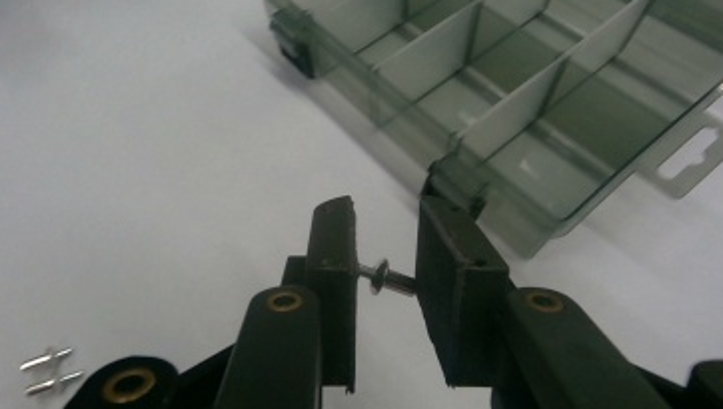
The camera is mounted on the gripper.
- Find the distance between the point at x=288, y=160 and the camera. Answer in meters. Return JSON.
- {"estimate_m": 0.215}
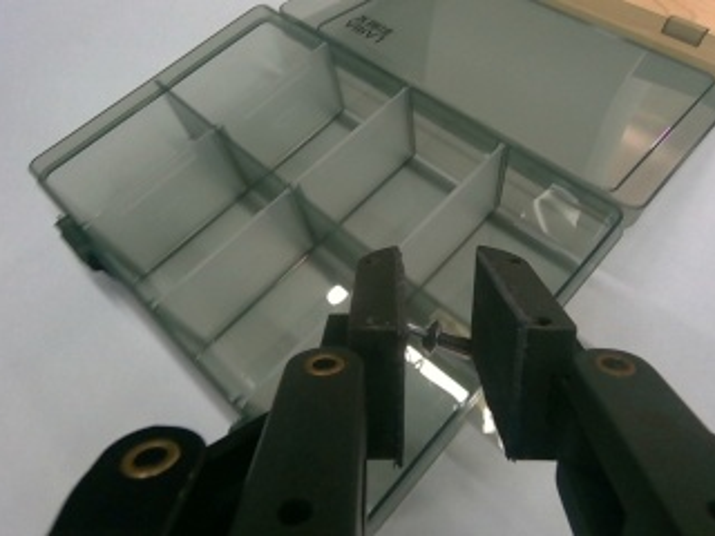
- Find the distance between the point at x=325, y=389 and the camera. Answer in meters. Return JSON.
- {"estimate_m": 0.067}
